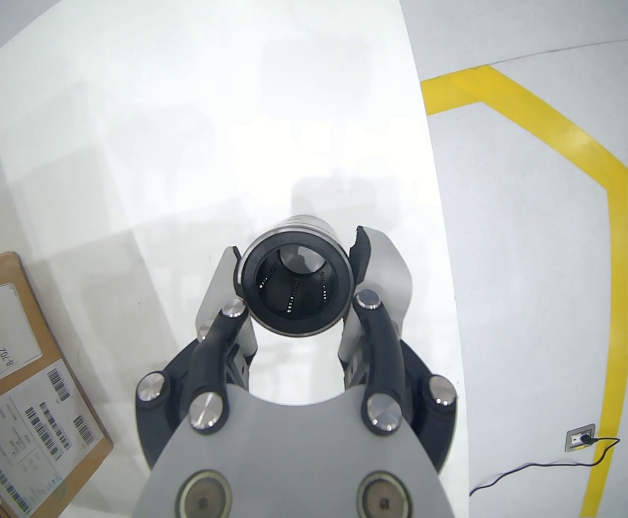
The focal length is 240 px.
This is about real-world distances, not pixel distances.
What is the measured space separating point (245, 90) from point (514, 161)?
0.840 meters

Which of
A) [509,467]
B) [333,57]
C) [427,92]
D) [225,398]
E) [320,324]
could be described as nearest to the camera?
[225,398]

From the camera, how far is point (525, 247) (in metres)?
0.682

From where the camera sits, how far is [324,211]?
0.527 feet

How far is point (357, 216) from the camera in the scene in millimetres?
159

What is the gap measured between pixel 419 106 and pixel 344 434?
16.9 cm

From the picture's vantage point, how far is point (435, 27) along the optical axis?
1.989 ft

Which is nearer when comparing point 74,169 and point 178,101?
point 178,101

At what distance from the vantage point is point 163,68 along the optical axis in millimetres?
151

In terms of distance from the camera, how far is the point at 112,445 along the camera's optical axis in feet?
0.788

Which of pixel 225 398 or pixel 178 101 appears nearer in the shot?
pixel 225 398

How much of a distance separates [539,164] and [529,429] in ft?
3.189

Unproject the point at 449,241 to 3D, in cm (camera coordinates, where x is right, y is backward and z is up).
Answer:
(45.5, -71.1, 2.6)

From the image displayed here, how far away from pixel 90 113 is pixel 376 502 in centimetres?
25.9

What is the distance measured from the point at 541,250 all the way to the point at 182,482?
3.273 feet

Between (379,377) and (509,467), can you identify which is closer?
(379,377)

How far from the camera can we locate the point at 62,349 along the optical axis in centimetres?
22.2

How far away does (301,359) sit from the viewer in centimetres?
18.9

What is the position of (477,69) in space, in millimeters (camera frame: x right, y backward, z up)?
(497, -611, 513)

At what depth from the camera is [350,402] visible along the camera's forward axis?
2.37 inches

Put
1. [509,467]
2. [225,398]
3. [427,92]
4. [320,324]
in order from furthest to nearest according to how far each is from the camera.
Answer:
1. [509,467]
2. [427,92]
3. [320,324]
4. [225,398]

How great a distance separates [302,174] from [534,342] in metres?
1.039

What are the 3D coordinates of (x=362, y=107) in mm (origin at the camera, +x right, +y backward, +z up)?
(37, -143, 89)
